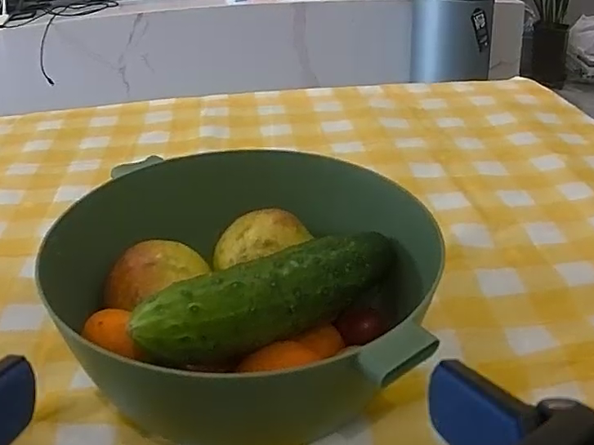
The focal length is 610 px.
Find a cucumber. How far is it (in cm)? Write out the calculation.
Position in the image: (263, 298)
Edge pixels: (249, 259), (283, 340)
Size in pixels = √((283 − 249)² + (340 − 259)²) = 88 px
Physical size ≈ 3.8 cm
Depth = focal length × physical size ÷ size in pixels = 610 × 3.8 ÷ 88 = 26.3 cm
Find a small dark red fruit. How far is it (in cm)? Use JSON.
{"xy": [363, 322], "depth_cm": 30.2}
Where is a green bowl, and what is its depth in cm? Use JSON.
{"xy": [243, 404], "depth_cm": 22.0}
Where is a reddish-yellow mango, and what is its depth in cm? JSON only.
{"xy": [153, 269], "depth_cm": 31.1}
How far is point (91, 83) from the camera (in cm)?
182.1
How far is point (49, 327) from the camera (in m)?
0.361
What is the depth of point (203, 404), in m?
0.222
